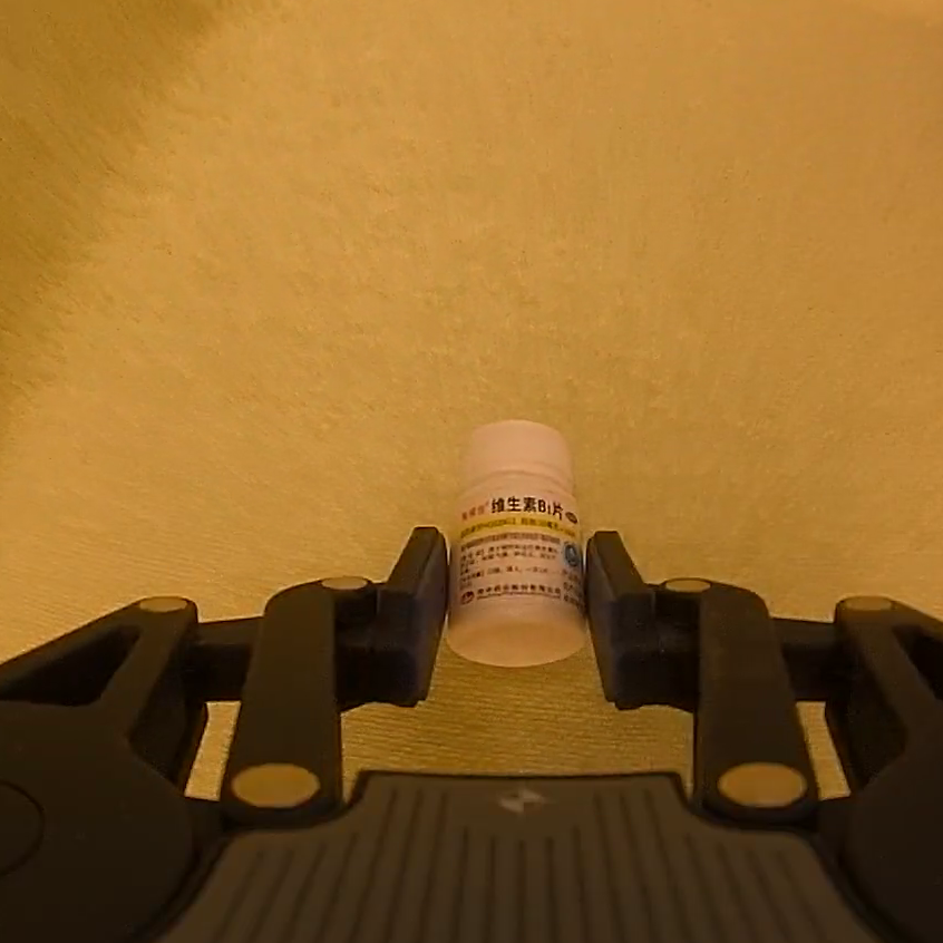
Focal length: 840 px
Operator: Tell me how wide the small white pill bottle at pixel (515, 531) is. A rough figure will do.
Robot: 2cm
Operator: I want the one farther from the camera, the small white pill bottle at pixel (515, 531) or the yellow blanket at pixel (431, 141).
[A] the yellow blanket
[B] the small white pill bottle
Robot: A
